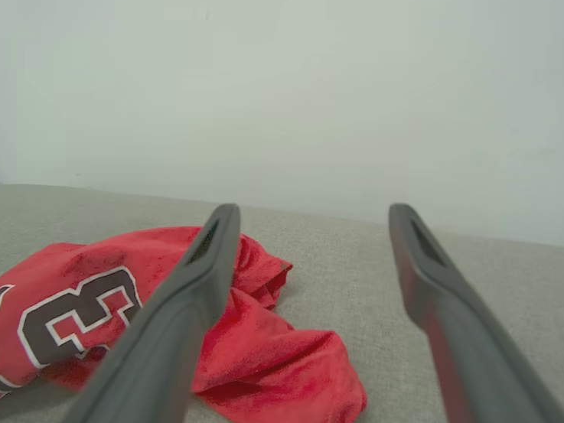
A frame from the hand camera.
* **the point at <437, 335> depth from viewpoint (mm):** 73
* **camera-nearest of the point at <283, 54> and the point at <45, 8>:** point at <283, 54>
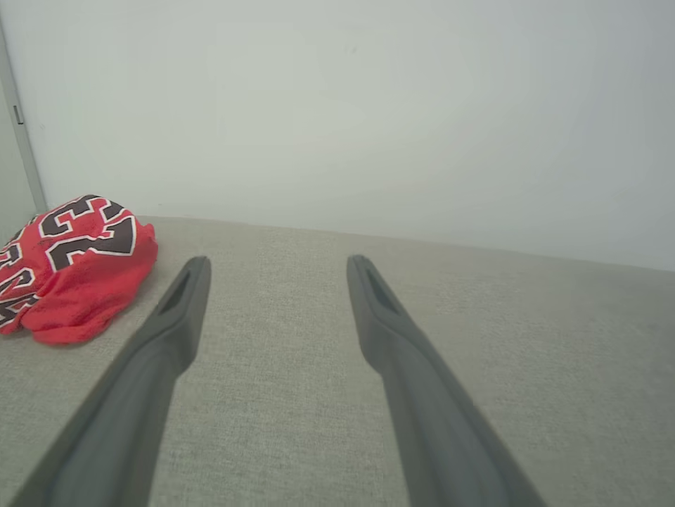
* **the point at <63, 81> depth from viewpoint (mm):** 569
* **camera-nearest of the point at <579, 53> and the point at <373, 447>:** point at <373, 447>
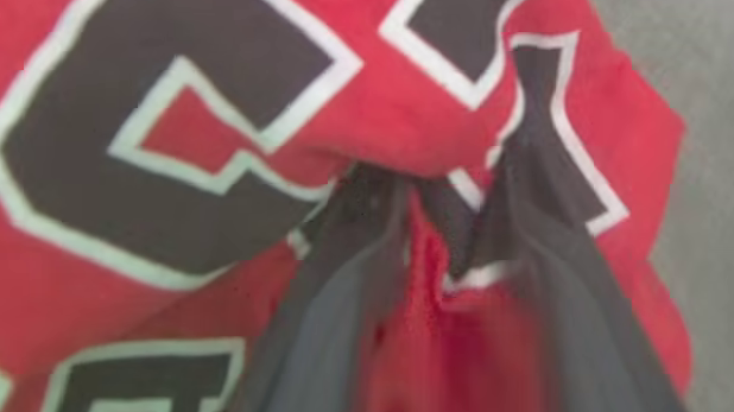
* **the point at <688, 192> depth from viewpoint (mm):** 211
